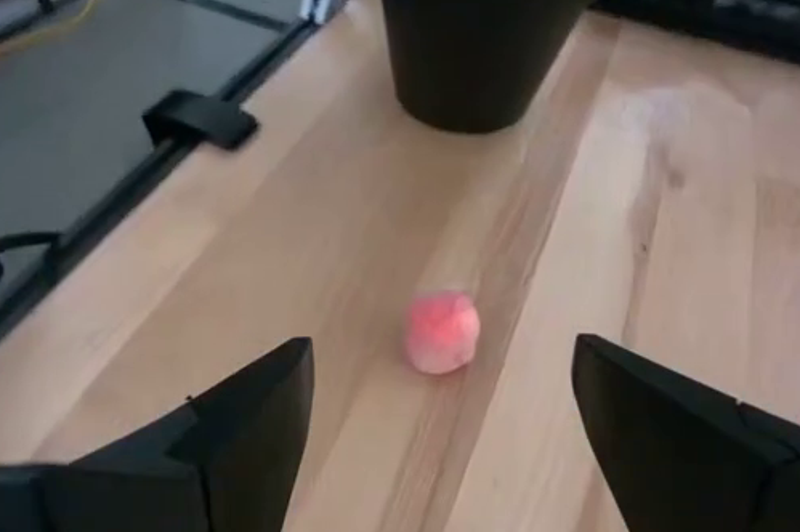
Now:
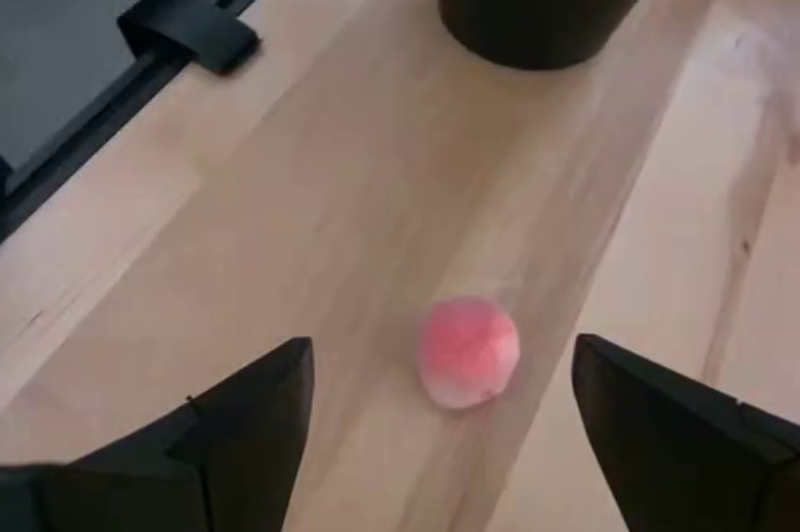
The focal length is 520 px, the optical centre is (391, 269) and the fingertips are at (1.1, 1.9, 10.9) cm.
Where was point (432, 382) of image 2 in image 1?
[417, 353]
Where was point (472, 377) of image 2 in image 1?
[447, 344]
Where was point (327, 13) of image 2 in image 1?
[310, 101]
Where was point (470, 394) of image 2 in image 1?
[447, 361]
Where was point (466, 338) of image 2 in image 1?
[441, 314]
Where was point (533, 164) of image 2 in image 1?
[478, 201]
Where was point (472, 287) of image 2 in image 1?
[441, 290]
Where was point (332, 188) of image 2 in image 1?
[324, 226]
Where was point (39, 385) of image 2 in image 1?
[99, 387]
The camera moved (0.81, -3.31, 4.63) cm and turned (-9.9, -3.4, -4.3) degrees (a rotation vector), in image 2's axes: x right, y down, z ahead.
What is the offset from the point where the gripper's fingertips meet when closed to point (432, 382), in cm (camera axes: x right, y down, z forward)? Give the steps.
Match in image 1: (417, 353)
Lens distortion: small
Corrected for the turn = (417, 353) rotated by (9.9, 3.4, 4.3) degrees = (445, 266)
Shift in y = 266 - 382 = -116 px
Pixels from centre = 266 - 269 = -3 px
Depth = (focal length * move down - pixels from centre * move ahead) / shift = (520 * (-3.31) - (-3) * 4.63) / (-116) = (-1721.2 - (-13.89)) / (-116) = -1707.31 / (-116) = 14.7 cm
Right of the camera = (x - centre x) * depth / focal length = (432 - 391) * 14.7 / 520 = 1.2 cm
Down from the camera = (y - centre y) * depth / focal length = (382 - 269) * 14.7 / 520 = 3.2 cm
From the fingertips = (right, down, depth) - fingertips = (1.2, 3.2, 14.7) - (1.1, 1.9, 10.9) = (0.1, 1.3, 3.8) cm
If I closed now, would that point be between the fingertips? no
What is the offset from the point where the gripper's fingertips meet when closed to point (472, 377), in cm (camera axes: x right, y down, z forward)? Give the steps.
Match in image 1: (447, 344)
Lens distortion: small
Corrected for the turn = (447, 344) rotated by (9.9, 3.4, 4.3) degrees = (475, 259)
Shift in y = 259 - 377 = -118 px
Pixels from centre = 259 - 269 = -10 px
Depth = (focal length * move down - pixels from centre * move ahead) / shift = (520 * (-3.31) - (-10) * 4.63) / (-118) = (-1721.2 - (-46.3)) / (-118) = -1674.9 / (-118) = 14.2 cm
Right of the camera = (x - centre x) * depth / focal length = (472 - 391) * 14.2 / 520 = 2.2 cm
Down from the camera = (y - centre y) * depth / focal length = (377 - 269) * 14.2 / 520 = 2.9 cm
From the fingertips = (right, down, depth) - fingertips = (2.2, 2.9, 14.2) - (1.1, 1.9, 10.9) = (1.1, 1.0, 3.3) cm
If I closed now, would that point be between the fingertips? no
